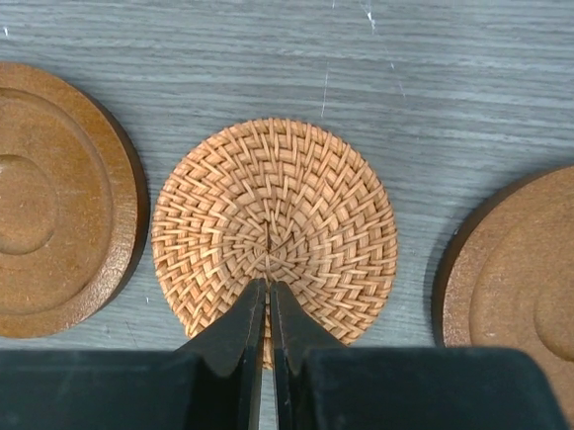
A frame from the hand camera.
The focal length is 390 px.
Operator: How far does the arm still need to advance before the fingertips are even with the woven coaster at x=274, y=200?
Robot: 1.0 in
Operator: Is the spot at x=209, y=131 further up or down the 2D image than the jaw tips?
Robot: up
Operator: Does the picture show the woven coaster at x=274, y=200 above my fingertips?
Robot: yes
